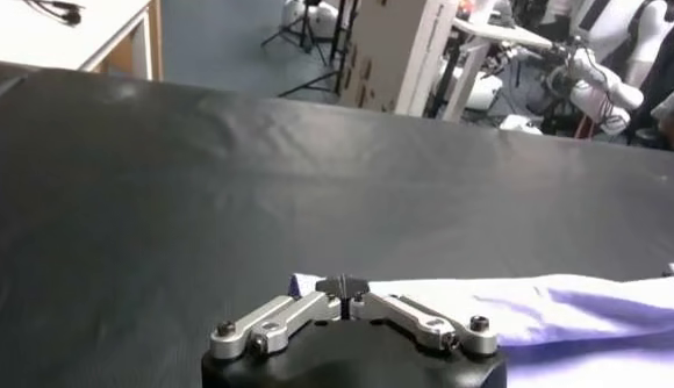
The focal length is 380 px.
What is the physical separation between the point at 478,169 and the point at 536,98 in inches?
140.37

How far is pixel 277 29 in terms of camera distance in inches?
145.61

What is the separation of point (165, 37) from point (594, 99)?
2.900m

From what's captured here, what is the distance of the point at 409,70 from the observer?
1.285m

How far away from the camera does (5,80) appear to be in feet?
1.436

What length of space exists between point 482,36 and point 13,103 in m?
1.310

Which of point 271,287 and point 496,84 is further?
point 496,84

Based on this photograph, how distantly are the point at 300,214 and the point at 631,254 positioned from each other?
1.237 feet

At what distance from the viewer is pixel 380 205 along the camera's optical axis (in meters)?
0.405

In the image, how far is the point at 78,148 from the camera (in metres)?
0.371

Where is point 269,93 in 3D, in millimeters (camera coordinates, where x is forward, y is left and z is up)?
(2511, 451, 664)

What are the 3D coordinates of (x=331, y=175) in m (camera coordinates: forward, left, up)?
(0.428, 0.006, 0.020)

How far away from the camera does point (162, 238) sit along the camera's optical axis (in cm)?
30.5

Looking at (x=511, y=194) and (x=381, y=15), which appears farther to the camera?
(x=381, y=15)

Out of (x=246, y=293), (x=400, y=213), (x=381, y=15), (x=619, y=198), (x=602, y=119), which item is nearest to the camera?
(x=246, y=293)

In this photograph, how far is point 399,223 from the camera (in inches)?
15.33

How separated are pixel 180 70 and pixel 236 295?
2.606 meters

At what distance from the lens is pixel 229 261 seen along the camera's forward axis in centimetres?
30.2

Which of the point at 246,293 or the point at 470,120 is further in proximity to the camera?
the point at 470,120

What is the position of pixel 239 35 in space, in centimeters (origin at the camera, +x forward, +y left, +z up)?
(332.9, 85.8, 139.8)

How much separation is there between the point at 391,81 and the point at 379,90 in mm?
117

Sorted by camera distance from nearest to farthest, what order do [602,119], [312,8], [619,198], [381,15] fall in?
[619,198]
[381,15]
[602,119]
[312,8]

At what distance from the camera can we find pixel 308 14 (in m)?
3.327
